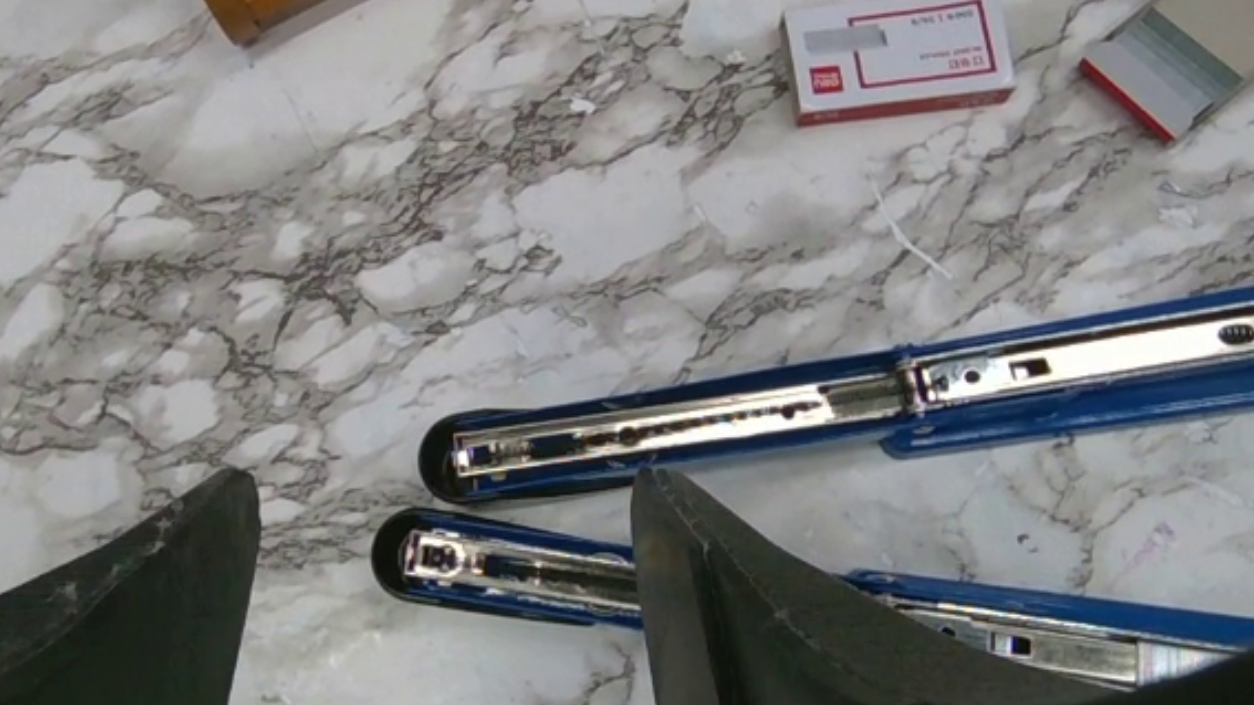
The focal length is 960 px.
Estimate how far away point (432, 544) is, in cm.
27.6
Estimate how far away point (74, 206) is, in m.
0.353
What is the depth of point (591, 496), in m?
0.300
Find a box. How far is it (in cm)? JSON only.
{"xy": [905, 54], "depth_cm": 31.1}
